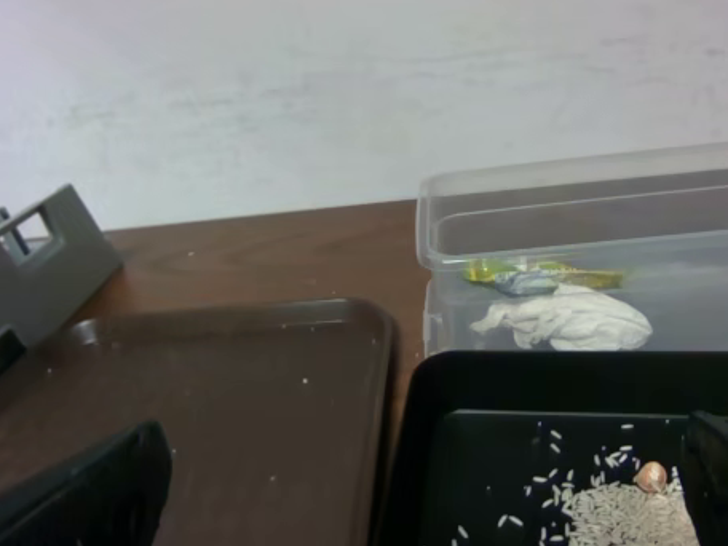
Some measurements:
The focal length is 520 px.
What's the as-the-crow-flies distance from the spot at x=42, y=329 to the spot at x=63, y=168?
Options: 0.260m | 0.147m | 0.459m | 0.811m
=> 0.260m
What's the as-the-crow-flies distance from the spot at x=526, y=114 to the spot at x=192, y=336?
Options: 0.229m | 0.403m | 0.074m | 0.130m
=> 0.403m
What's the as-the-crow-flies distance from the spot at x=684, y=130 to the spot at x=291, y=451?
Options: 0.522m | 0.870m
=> 0.522m
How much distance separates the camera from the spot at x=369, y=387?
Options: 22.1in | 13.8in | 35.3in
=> 13.8in
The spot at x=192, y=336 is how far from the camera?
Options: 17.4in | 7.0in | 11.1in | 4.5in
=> 17.4in
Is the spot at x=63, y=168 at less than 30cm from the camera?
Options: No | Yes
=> No
